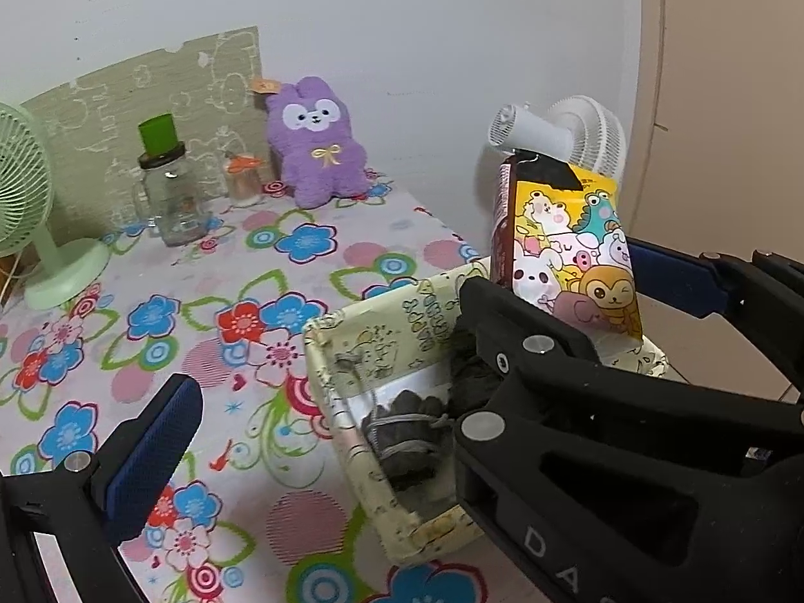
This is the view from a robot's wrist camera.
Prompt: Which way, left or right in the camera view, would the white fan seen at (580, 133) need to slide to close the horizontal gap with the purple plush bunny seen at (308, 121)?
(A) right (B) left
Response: (B) left

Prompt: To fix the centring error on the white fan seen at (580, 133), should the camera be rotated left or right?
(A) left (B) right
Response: (B) right

